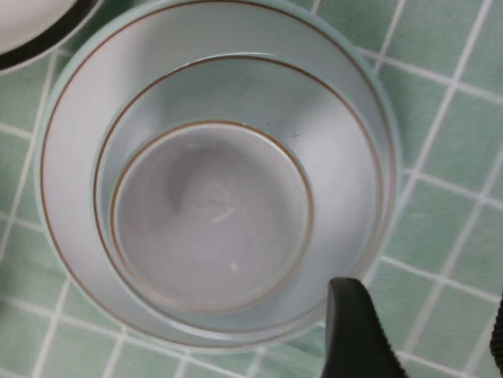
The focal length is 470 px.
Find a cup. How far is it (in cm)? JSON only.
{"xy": [209, 215], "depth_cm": 24.5}
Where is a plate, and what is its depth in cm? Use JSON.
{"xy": [63, 174], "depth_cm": 23.0}
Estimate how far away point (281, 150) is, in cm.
23.3
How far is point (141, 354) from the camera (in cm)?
26.9
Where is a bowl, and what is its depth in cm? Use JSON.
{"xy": [345, 152], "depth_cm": 23.0}
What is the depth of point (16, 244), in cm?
25.7
